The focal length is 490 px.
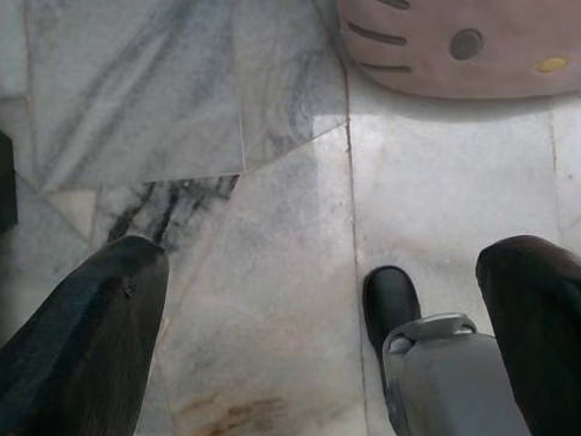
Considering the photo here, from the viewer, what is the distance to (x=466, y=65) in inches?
20.50

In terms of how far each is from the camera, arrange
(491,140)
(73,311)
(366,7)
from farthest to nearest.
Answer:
(491,140) → (366,7) → (73,311)

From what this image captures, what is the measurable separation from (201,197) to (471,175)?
35.7 centimetres

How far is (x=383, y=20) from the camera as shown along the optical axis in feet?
1.65

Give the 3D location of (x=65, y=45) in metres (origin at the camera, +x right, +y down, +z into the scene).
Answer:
(-0.311, -0.239, 0.673)

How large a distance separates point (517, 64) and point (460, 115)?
0.12 m

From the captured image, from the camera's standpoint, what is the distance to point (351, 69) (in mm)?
644

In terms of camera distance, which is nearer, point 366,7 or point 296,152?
point 366,7

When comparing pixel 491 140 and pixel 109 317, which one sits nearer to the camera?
pixel 109 317

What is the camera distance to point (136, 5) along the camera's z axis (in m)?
0.67

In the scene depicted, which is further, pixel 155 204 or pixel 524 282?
pixel 155 204

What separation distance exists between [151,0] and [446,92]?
1.354 ft

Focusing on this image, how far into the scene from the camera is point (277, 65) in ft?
2.14

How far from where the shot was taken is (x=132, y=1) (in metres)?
0.67

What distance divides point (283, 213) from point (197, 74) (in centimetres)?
22.1

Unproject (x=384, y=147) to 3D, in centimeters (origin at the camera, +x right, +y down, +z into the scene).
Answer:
(12.3, -9.3, 63.9)

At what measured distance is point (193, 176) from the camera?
656mm

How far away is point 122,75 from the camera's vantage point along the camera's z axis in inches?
26.21

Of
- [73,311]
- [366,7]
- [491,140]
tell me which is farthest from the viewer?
[491,140]

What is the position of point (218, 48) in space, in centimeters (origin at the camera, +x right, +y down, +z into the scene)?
(-9.8, -23.0, 65.7)

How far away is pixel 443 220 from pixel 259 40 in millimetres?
342

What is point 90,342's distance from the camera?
2.49 inches

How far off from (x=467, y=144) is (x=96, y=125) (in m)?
0.50
